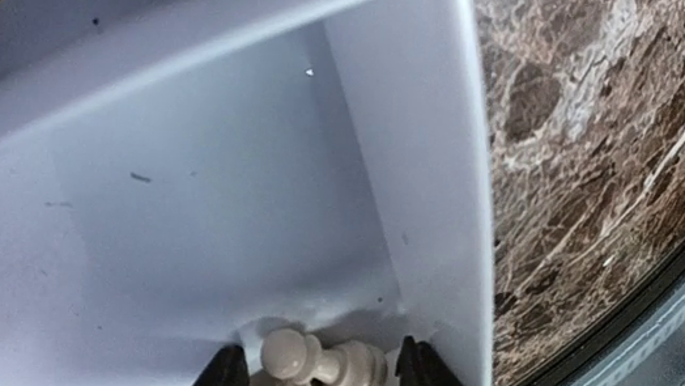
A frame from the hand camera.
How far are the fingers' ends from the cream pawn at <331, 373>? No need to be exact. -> 7 mm
